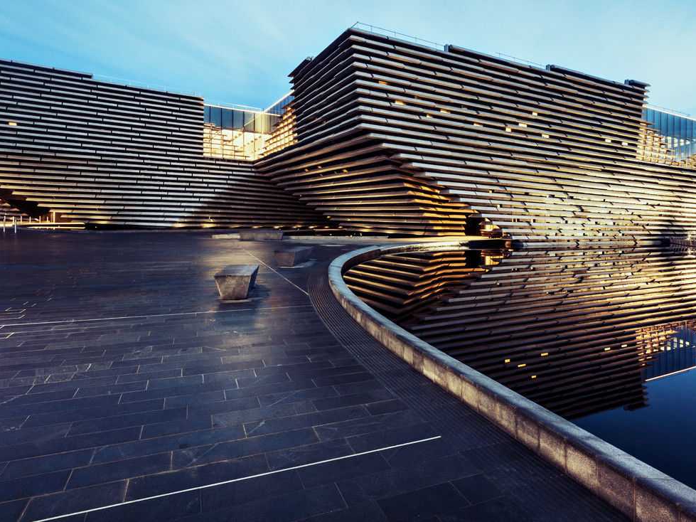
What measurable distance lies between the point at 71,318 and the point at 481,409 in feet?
21.5

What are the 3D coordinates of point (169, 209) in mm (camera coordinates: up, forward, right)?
(5400, 40436, -18766)

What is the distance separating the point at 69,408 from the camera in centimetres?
353

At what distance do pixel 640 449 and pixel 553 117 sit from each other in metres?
39.0

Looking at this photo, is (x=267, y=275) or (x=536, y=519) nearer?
(x=536, y=519)

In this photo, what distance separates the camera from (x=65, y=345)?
5213 millimetres

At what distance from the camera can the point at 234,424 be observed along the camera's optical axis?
10.9 ft

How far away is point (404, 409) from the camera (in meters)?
3.70

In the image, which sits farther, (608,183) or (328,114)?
(608,183)

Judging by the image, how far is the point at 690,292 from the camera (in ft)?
48.4

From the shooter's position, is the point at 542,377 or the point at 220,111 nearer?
the point at 542,377

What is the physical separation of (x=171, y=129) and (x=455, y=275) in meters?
35.7

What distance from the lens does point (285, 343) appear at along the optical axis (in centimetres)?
555

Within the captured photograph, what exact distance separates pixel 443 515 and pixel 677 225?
5714 cm

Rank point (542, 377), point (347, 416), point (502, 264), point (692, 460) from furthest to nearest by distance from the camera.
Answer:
point (502, 264), point (542, 377), point (692, 460), point (347, 416)

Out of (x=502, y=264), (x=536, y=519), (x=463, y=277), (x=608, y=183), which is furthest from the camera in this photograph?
(x=608, y=183)

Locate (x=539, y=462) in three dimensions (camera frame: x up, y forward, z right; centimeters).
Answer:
(-147, 290, 140)

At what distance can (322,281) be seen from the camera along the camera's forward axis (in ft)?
34.7

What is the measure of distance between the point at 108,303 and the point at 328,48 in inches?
1204

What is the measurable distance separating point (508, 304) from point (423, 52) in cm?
2708

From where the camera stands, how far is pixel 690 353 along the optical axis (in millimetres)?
8682

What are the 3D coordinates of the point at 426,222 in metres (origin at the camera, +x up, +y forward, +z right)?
(3.41, 35.25, 6.97)

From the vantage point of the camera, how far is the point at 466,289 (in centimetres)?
1258
